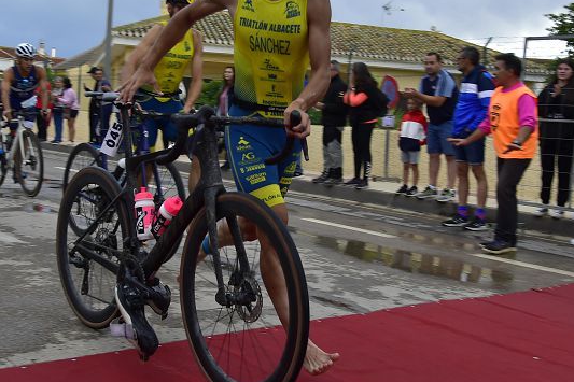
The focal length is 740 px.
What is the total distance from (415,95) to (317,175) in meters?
4.26

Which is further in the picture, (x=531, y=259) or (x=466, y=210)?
(x=466, y=210)

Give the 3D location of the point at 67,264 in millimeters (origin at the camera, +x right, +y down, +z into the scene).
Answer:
(-1227, 408, 4096)

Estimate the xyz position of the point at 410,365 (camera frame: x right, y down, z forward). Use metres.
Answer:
(0.61, 0.86, 3.76)

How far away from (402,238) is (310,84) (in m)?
4.76

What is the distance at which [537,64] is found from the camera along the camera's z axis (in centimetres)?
863

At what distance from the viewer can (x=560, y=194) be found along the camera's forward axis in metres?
8.65

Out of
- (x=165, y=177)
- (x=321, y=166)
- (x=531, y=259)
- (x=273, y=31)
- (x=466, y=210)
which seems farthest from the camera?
(x=321, y=166)

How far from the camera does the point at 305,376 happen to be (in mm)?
3514

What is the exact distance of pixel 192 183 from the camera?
433 cm

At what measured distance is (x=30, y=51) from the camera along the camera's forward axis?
10.1 metres

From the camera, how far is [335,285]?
17.5ft

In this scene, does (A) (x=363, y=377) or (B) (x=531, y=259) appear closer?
(A) (x=363, y=377)

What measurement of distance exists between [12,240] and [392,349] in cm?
363

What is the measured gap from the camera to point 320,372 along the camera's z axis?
334 cm

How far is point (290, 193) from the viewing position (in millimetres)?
11776

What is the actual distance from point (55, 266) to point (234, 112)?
96.0 inches

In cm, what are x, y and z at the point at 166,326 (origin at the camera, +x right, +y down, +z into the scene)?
(-68, 76, 416)

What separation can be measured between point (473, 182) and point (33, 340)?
9879mm

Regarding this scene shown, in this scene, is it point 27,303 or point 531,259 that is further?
point 531,259

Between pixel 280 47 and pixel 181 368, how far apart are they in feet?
5.15

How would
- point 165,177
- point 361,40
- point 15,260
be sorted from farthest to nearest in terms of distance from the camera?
point 361,40, point 15,260, point 165,177

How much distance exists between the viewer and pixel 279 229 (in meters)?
2.76
